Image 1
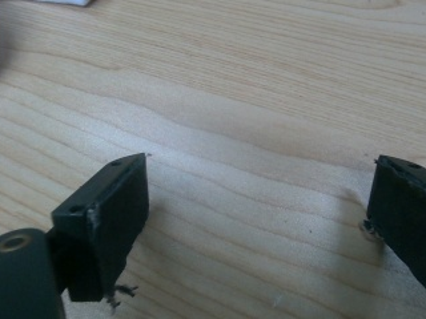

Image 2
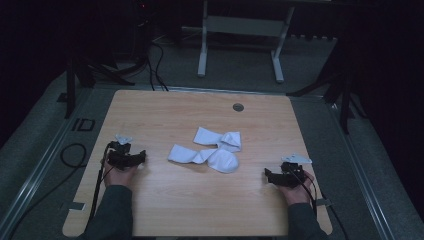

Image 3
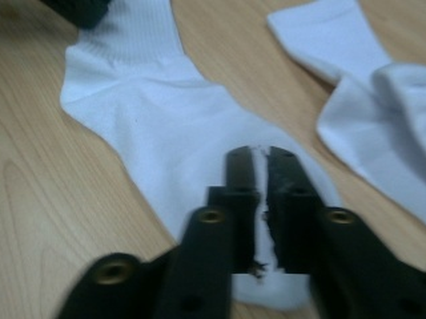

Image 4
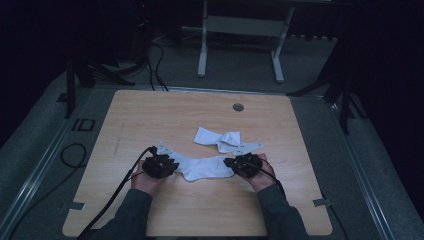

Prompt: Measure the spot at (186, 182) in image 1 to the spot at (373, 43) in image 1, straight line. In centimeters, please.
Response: 11.6 cm.

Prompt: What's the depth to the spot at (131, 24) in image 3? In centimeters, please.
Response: 22.4 cm.

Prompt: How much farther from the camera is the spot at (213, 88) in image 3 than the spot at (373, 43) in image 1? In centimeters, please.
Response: 5.0 cm.

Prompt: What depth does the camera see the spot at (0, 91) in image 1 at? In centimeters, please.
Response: 13.6 cm.

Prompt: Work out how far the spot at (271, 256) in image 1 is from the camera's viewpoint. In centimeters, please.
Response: 9.6 cm.

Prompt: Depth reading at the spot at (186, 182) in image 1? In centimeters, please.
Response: 11.0 cm.

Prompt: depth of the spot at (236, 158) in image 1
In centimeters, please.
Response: 11.4 cm.

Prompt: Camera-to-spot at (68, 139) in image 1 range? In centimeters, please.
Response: 12.2 cm.

